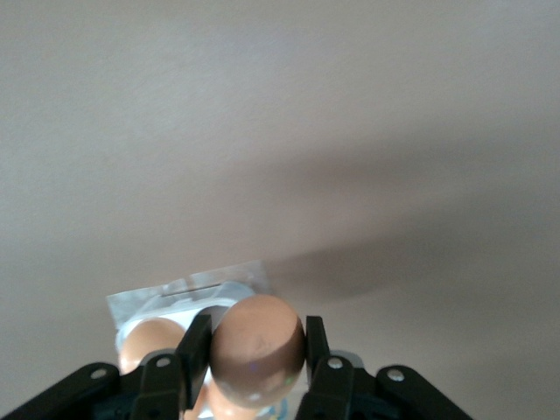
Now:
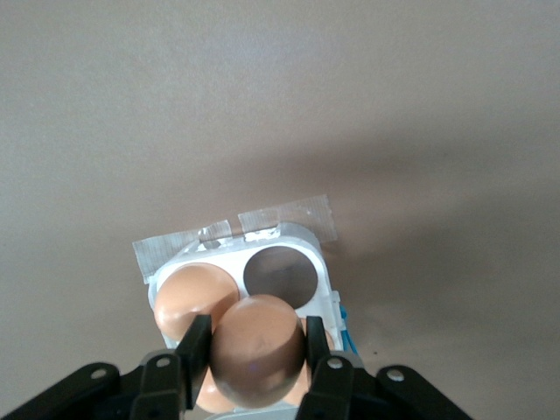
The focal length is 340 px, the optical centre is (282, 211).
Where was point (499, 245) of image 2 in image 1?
[402, 300]
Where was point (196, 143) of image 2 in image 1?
[157, 219]
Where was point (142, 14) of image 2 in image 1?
[112, 121]
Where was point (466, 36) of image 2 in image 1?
[365, 142]
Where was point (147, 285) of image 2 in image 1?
[117, 330]
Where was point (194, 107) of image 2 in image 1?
[154, 191]
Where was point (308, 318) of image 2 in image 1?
on the gripper
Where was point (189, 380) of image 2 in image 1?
on the gripper
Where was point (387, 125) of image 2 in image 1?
[307, 208]
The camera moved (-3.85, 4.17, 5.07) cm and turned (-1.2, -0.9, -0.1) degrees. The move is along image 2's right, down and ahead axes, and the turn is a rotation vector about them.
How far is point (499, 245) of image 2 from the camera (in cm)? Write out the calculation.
Match in image 1: (402, 300)
Lens distortion: small
Corrected for the turn = (402, 300) rotated by (1.2, 0.9, 0.1) degrees = (407, 293)
Shift in x = 407 − 499 = -92 px
Pixels from centre = 407 − 282 = 125 px
Depth = (focal length × move right − pixels from centre × move ahead) / shift = (340 × (-3.85) − 125 × 5.07) / (-92) = (-1309 − 633.75) / (-92) = -1942.75 / (-92) = 21.1 cm
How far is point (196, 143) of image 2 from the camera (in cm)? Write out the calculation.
Match in image 1: (157, 219)
Lens distortion: small
Corrected for the turn = (157, 219) rotated by (1.2, 0.9, 0.1) degrees = (163, 212)
Shift in y = 212 − 143 = 69 px
Pixels from centre = 212 − 211 = 1 px
Depth = (focal length × move down − pixels from centre × move ahead) / shift = (340 × 4.17 − 1 × 5.07) / 69 = (1417.8 − 5.07) / 69 = 1412.73 / 69 = 20.5 cm
